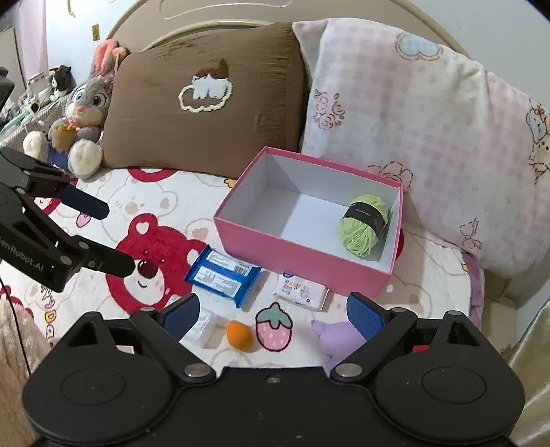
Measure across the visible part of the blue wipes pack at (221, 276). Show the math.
Physical span ≈ 7.2 cm
Edges: (213, 292), (231, 257)
Span in pixels = √((231 − 213)² + (292 − 257)²) = 39 px
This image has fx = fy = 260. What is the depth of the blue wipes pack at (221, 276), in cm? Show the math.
Depth = focal length × physical span / span in pixels = 260 × 7.2 / 39 = 48.0 cm
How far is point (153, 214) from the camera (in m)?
0.560
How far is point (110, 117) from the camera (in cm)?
60.5
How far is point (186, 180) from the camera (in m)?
0.617
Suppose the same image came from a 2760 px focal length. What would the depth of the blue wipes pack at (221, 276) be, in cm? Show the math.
Depth = focal length × physical span / span in pixels = 2760 × 7.2 / 39 = 509.5 cm
